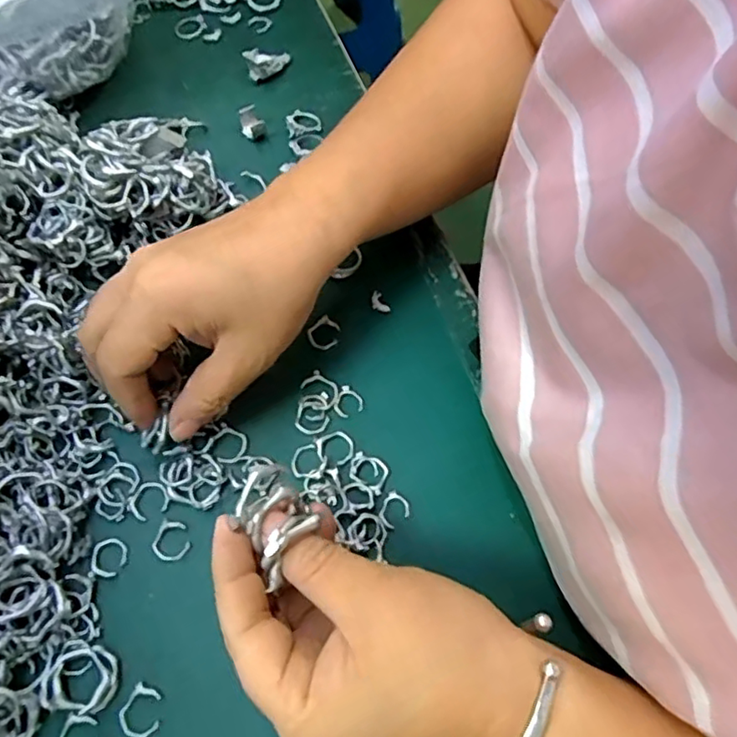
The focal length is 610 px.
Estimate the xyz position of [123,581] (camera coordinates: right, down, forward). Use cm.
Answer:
(-11.1, 9.6, 27.4)

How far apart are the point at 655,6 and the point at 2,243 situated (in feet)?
0.976

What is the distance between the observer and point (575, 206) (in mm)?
223

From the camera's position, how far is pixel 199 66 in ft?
1.382

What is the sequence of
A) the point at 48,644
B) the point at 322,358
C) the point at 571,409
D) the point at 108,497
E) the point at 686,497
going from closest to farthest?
the point at 686,497, the point at 571,409, the point at 48,644, the point at 108,497, the point at 322,358

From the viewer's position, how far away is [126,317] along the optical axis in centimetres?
24.5

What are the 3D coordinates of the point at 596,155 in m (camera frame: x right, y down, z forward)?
(0.080, -0.075, 0.213)

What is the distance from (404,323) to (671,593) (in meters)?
0.191

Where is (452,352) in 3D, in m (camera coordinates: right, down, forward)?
(0.045, -0.009, 0.323)

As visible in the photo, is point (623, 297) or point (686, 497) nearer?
point (686, 497)

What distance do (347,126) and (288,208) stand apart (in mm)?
62

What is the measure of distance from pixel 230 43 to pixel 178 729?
41.7cm

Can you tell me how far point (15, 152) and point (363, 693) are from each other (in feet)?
1.012

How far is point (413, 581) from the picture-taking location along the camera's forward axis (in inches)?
7.99

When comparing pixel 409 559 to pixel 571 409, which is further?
pixel 409 559

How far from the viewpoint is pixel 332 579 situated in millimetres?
204

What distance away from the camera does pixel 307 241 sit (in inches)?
10.19

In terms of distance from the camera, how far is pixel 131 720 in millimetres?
250

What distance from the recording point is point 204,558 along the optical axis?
0.278 meters

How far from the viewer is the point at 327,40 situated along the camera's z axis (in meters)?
0.430

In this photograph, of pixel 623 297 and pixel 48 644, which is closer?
pixel 623 297

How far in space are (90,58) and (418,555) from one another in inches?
13.89

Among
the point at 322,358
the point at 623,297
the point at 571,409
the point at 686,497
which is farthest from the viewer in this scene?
the point at 322,358
